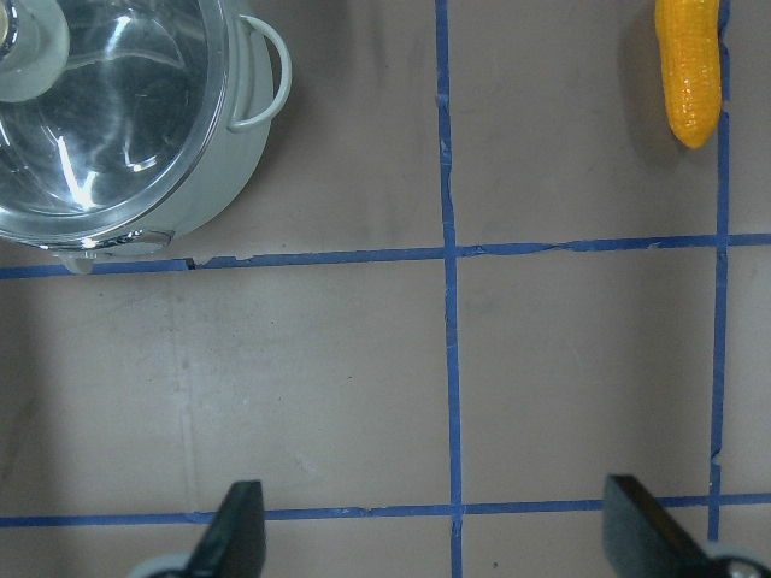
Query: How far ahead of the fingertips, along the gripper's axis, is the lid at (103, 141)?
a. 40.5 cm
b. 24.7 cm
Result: b
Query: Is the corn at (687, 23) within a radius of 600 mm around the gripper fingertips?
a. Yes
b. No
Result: a
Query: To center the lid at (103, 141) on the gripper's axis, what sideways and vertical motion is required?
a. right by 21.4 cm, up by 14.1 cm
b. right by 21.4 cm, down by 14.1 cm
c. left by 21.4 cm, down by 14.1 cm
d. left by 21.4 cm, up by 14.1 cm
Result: d
